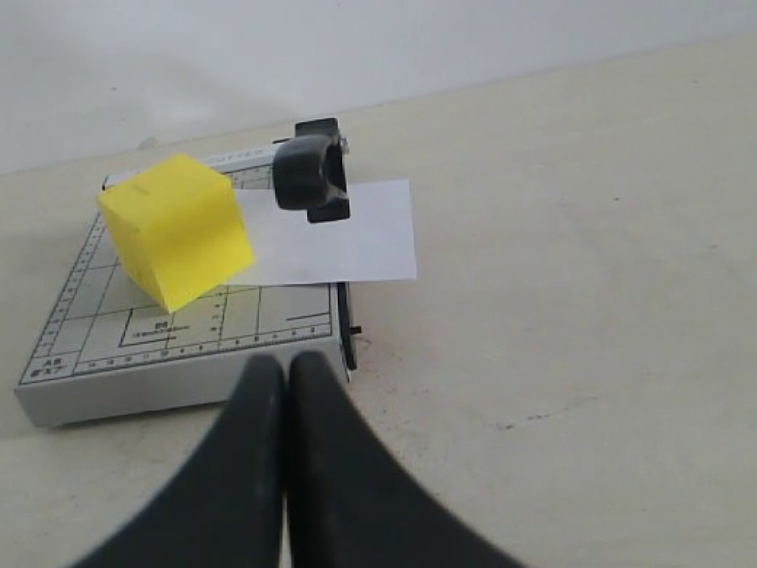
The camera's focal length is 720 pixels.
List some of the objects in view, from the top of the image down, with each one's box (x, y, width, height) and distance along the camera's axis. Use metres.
- gray box with grid: [15, 147, 334, 280]; 0.396 m
- yellow cube: [99, 154, 156, 158]; 0.393 m
- white paper sheet: [227, 179, 189, 106]; 0.417 m

